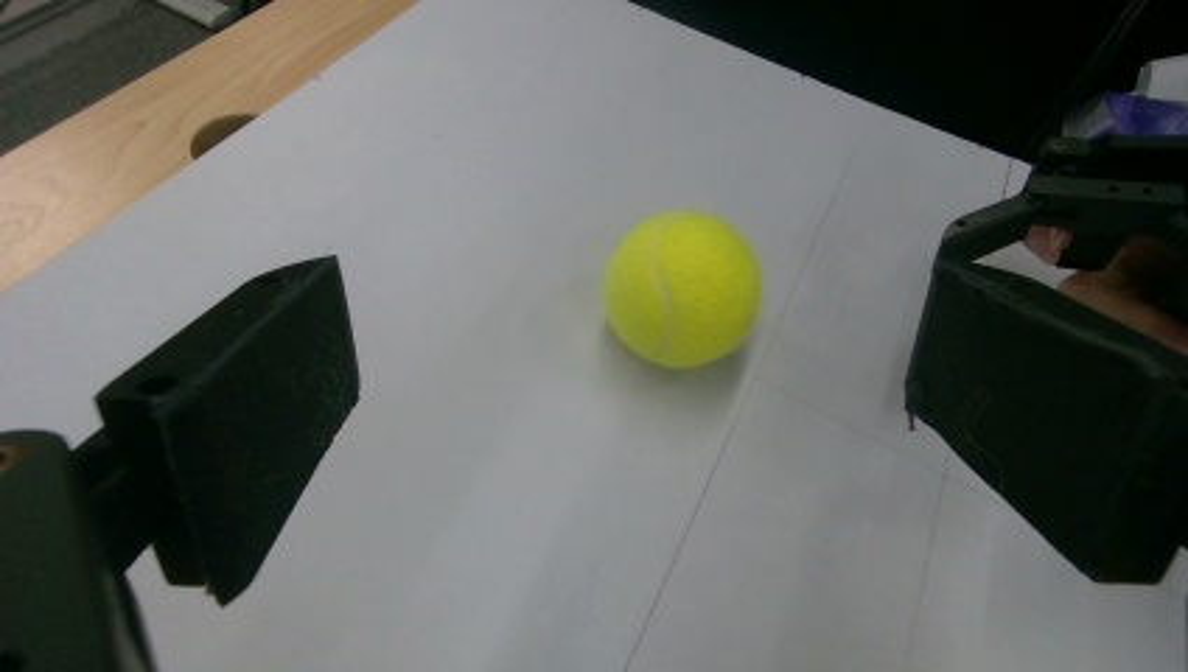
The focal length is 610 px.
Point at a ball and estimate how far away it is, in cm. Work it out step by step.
Pixel: (682, 289)
Edge pixels: (603, 289), (760, 289)
Size in pixels = 760 − 603 = 157 px
True size ≈ 6.3 cm
Depth = focal length × true size ÷ size in pixels = 610 × 6.3 ÷ 157 = 24.5 cm
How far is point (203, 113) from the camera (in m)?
0.360
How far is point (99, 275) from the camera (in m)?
0.268
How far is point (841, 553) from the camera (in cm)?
24.4
